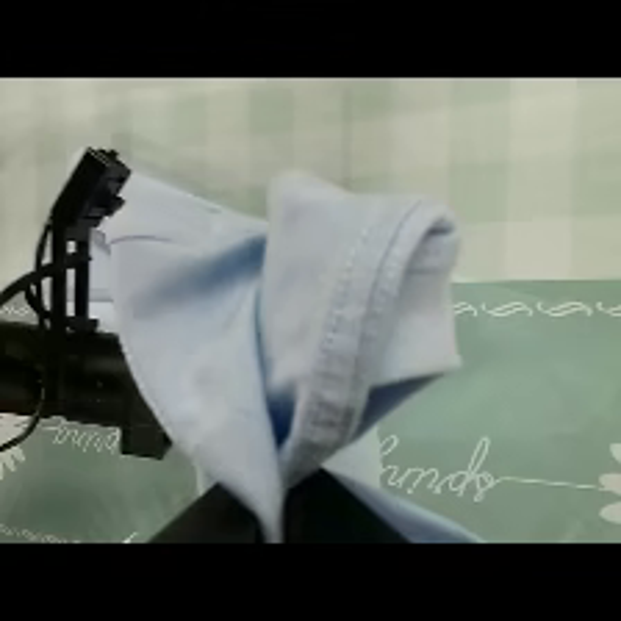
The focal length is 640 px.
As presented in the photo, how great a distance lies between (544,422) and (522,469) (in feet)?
0.11

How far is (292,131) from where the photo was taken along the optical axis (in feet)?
1.59

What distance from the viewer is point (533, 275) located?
0.41 m

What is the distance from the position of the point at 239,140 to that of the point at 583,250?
0.871ft

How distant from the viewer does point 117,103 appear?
1.824 ft

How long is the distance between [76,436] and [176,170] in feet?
0.85

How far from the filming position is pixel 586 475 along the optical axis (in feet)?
1.31

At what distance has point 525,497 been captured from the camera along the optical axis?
1.372ft

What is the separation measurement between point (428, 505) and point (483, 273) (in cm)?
16.6

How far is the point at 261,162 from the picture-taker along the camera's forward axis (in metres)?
0.50

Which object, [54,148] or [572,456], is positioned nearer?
[572,456]

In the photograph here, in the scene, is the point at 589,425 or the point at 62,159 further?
the point at 62,159

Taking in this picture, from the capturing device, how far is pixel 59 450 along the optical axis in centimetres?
60.4

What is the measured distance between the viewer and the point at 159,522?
0.55m

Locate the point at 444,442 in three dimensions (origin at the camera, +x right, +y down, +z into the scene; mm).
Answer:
(122, 67, 441)

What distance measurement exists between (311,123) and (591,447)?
29.8cm

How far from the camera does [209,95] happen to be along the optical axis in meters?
0.52

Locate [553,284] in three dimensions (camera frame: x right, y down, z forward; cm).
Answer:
(18.1, -3.9, 40.7)

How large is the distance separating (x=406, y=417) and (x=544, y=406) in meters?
0.09

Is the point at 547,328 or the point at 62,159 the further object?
the point at 62,159

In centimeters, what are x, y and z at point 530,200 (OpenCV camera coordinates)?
(16.9, -9.3, 41.1)
